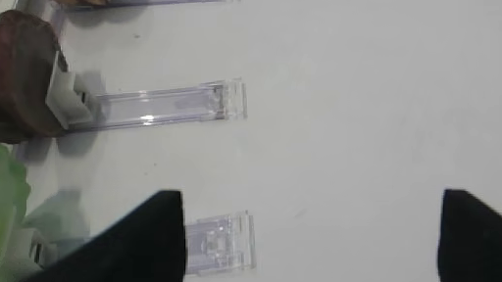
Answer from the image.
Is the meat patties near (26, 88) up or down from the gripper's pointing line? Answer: Down.
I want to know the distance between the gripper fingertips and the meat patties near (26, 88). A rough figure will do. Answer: 25 centimetres.
